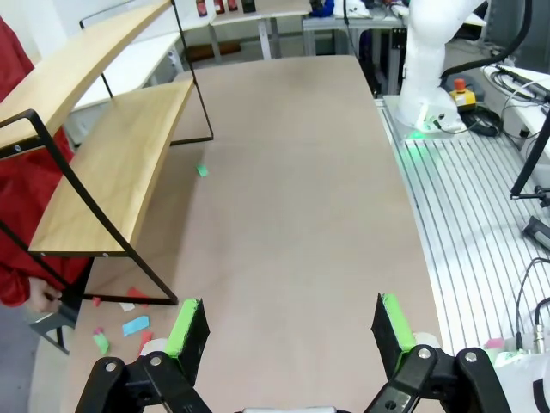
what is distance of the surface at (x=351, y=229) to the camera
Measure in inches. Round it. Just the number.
20

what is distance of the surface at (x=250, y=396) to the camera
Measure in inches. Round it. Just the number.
14

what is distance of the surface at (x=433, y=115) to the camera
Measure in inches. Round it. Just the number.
32

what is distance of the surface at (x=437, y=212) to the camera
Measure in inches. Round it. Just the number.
27

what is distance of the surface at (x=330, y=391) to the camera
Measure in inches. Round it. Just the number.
14

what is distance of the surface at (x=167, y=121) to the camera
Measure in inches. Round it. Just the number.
19

